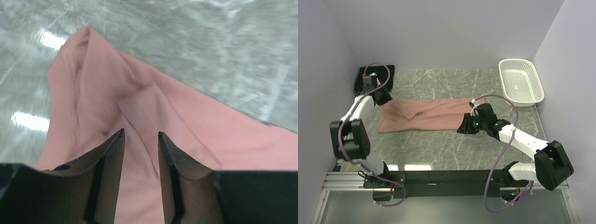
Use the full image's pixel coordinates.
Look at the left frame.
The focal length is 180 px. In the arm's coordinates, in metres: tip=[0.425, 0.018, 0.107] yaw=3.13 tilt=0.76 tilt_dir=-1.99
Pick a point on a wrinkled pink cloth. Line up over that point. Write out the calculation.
Wrinkled pink cloth: at (186, 121)
Going straight down, the gripper lands at: (120, 113)
Gap right in the picture ≈ 0.097 m
Gap up in the picture ≈ -0.017 m
Picture right, in the arm's axes = (cos(yaw), sin(yaw)) = (cos(3.13), sin(3.13)) = (-1.000, 0.012)
Picture up, in the arm's axes = (-sin(yaw), cos(yaw)) = (-0.012, -1.000)
Move = gap right × picture right + gap up × picture up = 0.097 × (-1.000, 0.012) + (-0.017) × (-0.012, -1.000) = (-0.097, 0.018) m
New position = tip + move = (0.425, 0.018) + (-0.097, 0.018) = (0.328, 0.036) m
Length of the move = √((-0.097)² + 0.018²) = 0.099 m
Lined up before the move (within 0.02 m)? 0.099 ≥ 0.02, so no
